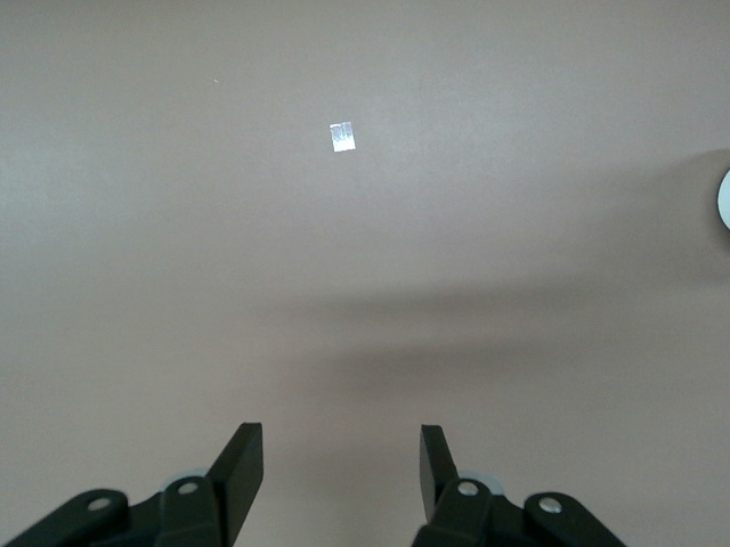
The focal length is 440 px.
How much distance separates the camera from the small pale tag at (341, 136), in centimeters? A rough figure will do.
50 centimeters
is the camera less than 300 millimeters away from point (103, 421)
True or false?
False
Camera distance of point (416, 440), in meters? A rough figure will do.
0.55 meters
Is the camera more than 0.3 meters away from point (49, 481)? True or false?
True
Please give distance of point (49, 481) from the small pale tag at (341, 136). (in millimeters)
632 millimeters
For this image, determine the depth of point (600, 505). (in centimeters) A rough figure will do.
53 centimeters
